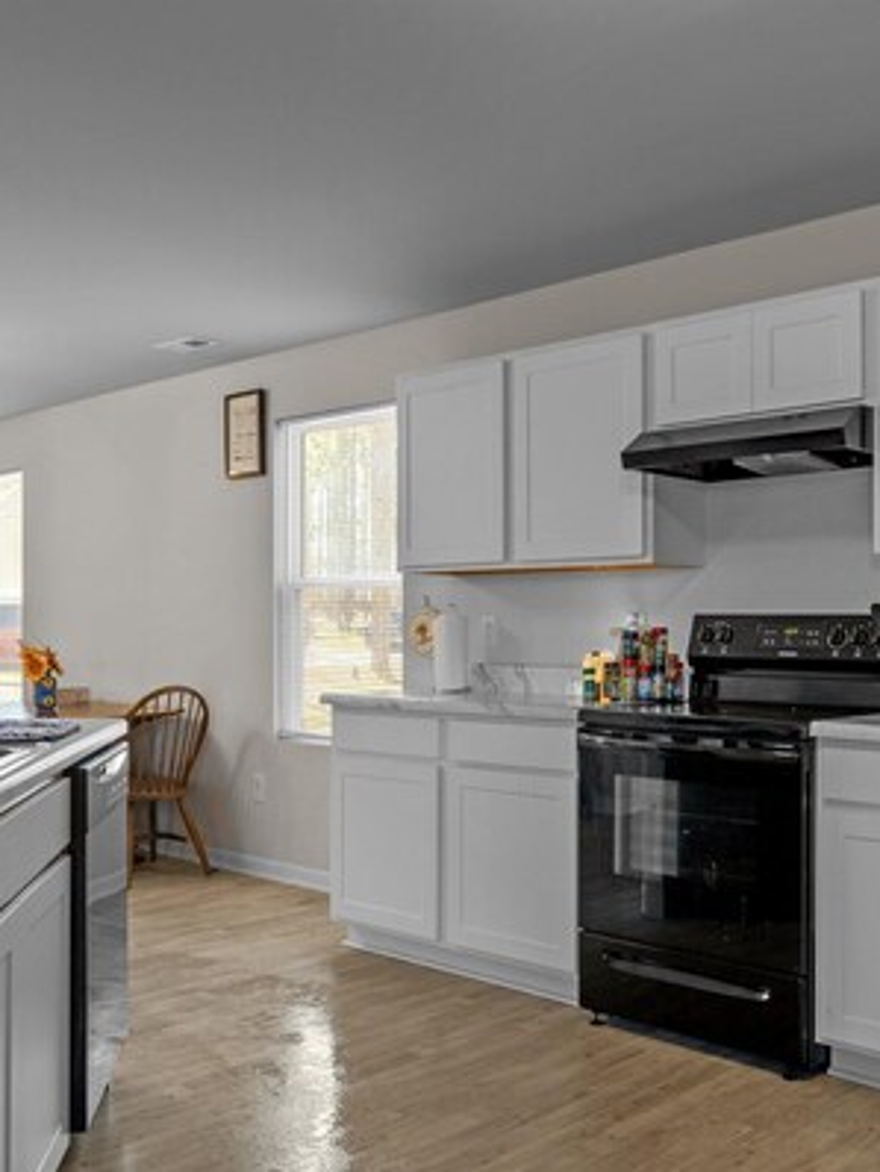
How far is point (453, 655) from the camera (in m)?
4.81
